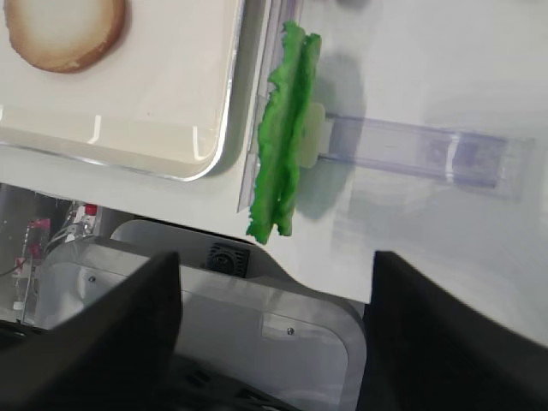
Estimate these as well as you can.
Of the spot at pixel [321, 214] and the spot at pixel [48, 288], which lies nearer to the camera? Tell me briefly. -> Closer: the spot at pixel [321, 214]
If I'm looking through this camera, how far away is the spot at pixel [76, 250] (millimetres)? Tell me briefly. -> Looks like 634 mm.
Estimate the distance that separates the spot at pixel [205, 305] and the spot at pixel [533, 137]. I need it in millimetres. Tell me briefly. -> Estimated: 454 mm.
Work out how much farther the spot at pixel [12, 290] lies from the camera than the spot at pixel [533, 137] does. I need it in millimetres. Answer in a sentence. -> It's 854 mm deeper.
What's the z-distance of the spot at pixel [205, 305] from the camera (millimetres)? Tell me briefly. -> Depth: 586 mm.
